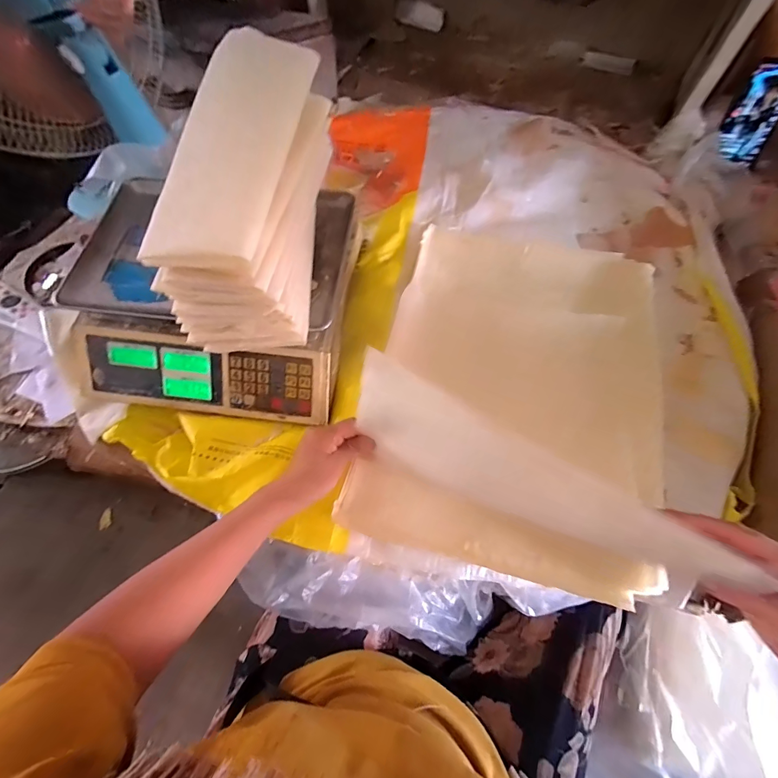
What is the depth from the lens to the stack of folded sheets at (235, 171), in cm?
38.5
